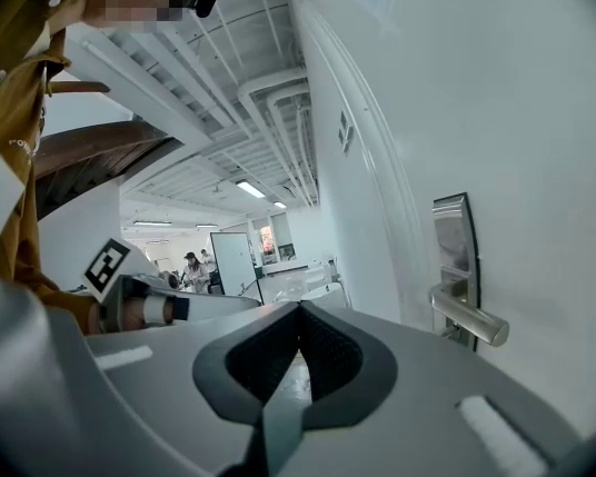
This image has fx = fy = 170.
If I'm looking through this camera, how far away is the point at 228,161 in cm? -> 253.8
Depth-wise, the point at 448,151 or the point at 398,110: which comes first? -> point at 448,151
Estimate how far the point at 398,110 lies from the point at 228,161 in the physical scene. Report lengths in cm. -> 287.6
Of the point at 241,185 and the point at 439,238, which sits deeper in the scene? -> point at 241,185
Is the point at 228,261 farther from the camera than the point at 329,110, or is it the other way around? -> point at 228,261
